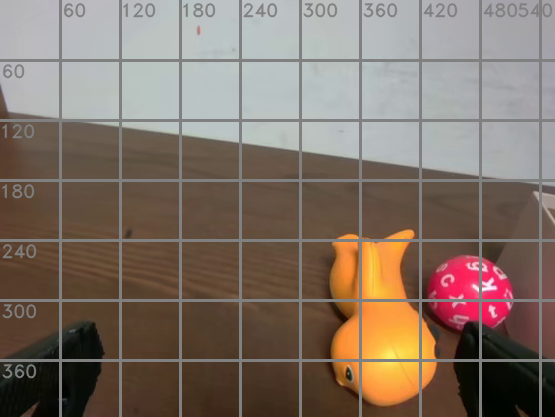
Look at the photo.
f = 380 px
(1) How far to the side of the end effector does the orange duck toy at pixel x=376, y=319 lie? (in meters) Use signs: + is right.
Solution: +0.071
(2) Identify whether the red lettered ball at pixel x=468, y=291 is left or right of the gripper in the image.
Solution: right
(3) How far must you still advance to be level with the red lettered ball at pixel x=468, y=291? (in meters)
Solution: 0.173
